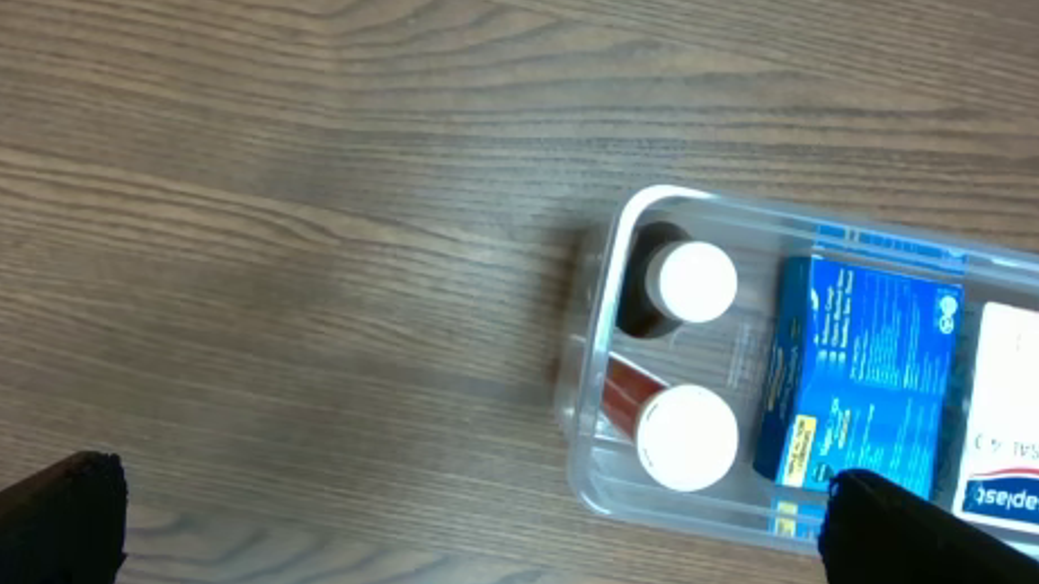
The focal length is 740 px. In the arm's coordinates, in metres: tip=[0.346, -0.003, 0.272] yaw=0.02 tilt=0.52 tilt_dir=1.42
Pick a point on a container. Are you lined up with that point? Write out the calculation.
Container: pixel (751, 512)
Going straight down, the gripper lands at: (417, 332)
Error right in the image ≈ 0.147 m
Error up in the image ≈ -0.075 m
Image right, in the arm's axes = (cos(yaw), sin(yaw)) = (cos(0.02), sin(0.02)) = (1.000, 0.020)
Image up, in the arm's axes = (-sin(yaw), cos(yaw)) = (-0.020, 1.000)
Move = error right × image right + error up × image up = 0.147 × (1.000, 0.020) + (-0.075) × (-0.020, 1.000) = (0.148, -0.072) m
Target = tip + move = (0.346, -0.003) + (0.148, -0.072) = (0.494, -0.075) m
Distance to move = √(0.148² + (-0.072)²) = 0.165 m
Lined up (within 0.02 m)? 0.165 ≥ 0.02, so no
